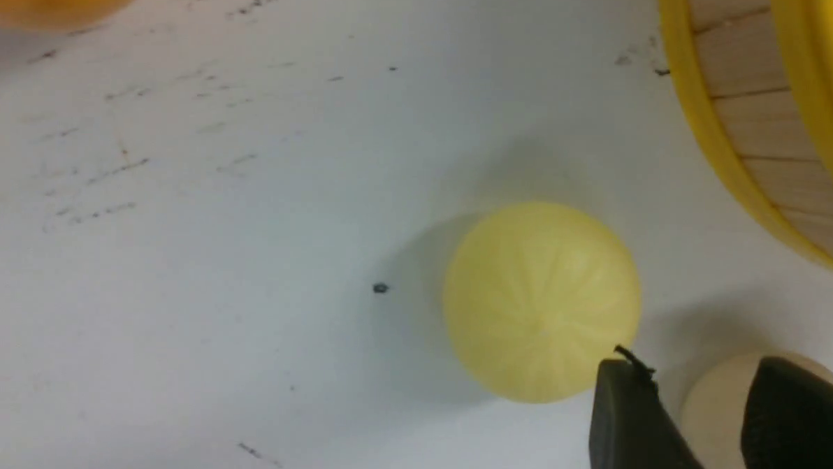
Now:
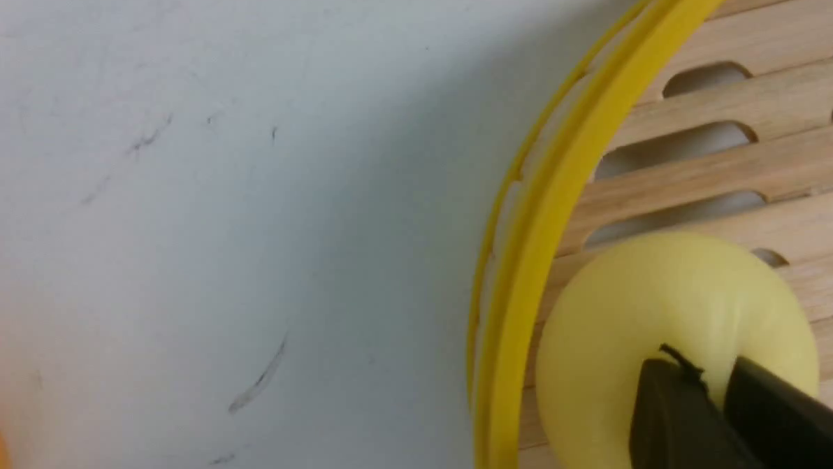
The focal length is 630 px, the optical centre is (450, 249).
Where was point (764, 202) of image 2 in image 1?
out of view
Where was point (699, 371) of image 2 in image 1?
on the gripper
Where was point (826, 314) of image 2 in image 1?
out of view
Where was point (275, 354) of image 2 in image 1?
out of view
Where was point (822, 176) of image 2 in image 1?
out of view
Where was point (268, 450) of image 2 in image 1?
out of view
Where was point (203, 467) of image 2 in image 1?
out of view
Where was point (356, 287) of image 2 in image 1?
out of view
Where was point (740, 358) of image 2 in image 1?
on the gripper
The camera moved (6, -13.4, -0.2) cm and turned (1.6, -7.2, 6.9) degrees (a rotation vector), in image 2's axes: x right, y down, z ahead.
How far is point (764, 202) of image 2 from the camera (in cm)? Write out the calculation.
In image 1: out of view, so can't triangulate
Depth by eye ≈ 15.3 cm
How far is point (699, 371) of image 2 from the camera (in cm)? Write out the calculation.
In image 1: it moves with the camera, so can't triangulate
Depth by eye ≈ 10.9 cm
